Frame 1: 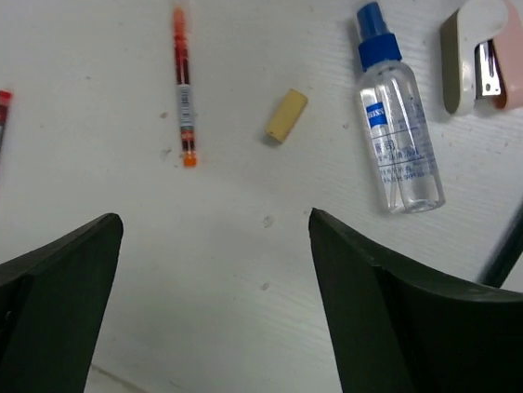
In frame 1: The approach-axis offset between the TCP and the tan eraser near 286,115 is 3.8 inches.
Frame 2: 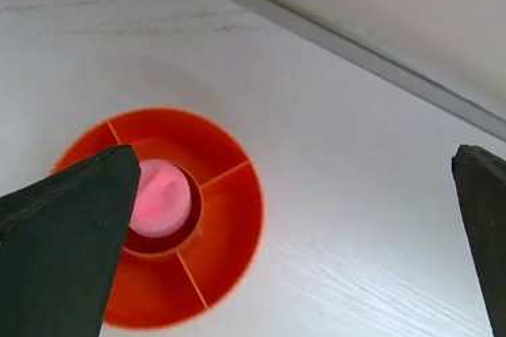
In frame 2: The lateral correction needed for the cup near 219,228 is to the left.
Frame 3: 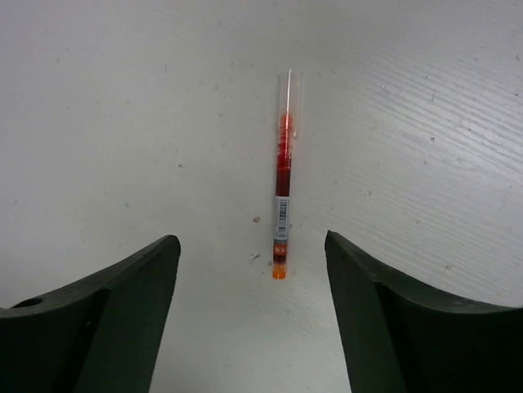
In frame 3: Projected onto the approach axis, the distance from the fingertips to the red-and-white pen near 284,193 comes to 2.5 inches.
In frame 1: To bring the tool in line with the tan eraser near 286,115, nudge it right.
